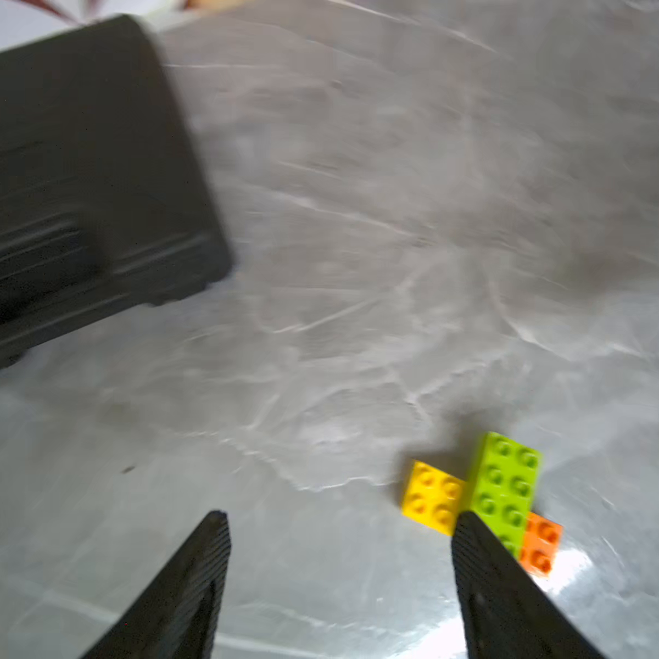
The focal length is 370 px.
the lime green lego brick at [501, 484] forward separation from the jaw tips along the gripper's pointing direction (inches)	3.6
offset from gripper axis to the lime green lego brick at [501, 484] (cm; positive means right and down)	[+9.5, +8.7]
